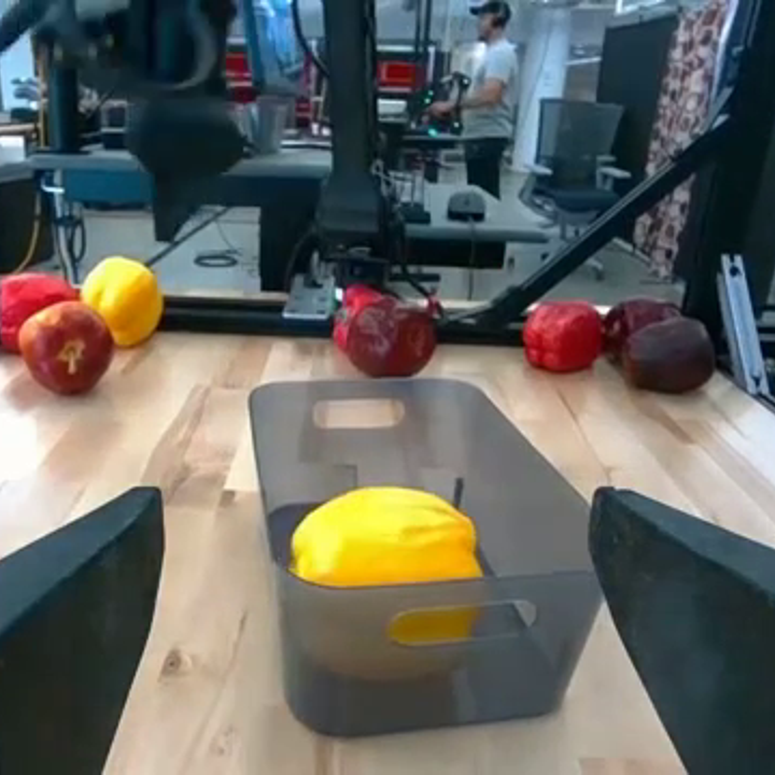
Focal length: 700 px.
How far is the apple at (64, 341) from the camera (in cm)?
57.4
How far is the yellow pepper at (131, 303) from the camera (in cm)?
70.8
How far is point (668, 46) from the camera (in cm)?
478.5
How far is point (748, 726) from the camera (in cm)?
7.3
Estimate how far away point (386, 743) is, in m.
0.28
